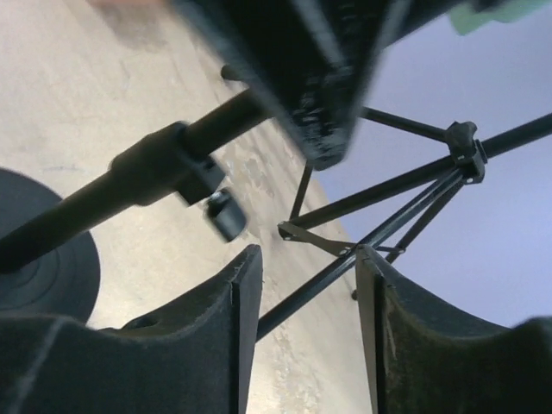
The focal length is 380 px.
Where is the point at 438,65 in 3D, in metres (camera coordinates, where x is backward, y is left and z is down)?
(-0.587, -0.265, -0.231)

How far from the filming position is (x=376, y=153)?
665mm

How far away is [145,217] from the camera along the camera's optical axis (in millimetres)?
306

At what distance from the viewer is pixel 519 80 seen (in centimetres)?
56.0

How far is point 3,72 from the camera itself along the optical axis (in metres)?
0.255

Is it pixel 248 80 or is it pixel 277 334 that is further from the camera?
pixel 277 334

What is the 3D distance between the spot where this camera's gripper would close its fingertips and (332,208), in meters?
0.279

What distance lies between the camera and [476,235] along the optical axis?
66.5 cm

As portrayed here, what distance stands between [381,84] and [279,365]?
47.8 centimetres

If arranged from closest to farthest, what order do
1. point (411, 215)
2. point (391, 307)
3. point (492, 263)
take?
point (391, 307), point (411, 215), point (492, 263)

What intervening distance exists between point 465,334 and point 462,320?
0.013 meters

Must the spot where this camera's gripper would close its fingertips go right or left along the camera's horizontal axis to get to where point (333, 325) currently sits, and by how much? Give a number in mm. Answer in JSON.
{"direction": "right", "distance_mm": 67}

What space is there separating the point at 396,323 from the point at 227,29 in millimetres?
80

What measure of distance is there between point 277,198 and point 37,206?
0.320 metres

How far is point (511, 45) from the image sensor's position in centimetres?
54.6

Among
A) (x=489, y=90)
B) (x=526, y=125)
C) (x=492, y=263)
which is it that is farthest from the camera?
(x=492, y=263)

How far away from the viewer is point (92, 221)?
15.6 cm

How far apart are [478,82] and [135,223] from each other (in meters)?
0.561

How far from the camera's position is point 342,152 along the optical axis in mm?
121

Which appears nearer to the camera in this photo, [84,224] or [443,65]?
[84,224]

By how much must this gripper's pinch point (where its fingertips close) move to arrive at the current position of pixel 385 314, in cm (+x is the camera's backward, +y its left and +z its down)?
(5.4, -1.5, 1.0)

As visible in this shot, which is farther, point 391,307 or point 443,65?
point 443,65

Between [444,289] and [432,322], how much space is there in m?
0.733

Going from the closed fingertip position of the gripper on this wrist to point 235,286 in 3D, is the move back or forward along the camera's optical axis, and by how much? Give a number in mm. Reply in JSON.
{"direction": "back", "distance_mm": 44}

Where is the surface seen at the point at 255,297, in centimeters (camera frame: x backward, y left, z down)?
(-14.1, 0.7, 3.4)

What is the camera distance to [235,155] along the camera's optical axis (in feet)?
1.508

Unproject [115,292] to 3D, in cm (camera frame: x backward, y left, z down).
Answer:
(-25.9, 10.6, 5.7)
